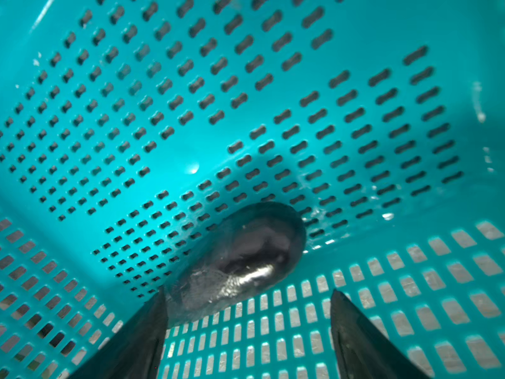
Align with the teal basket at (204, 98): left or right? left
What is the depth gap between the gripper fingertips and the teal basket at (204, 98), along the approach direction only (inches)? 2.4 inches
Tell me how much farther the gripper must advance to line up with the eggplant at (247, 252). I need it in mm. 28 millimeters
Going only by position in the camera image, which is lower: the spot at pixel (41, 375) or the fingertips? the spot at pixel (41, 375)
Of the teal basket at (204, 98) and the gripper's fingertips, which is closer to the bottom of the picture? the gripper's fingertips
